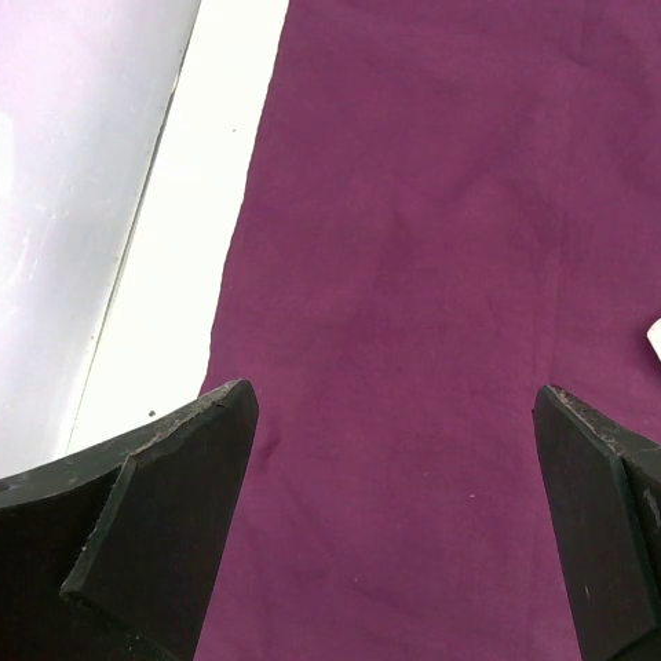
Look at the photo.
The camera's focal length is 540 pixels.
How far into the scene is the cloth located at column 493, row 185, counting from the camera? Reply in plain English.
About 294 millimetres from the camera.
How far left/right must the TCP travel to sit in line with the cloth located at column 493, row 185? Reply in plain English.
I'd say 49 millimetres to the right.
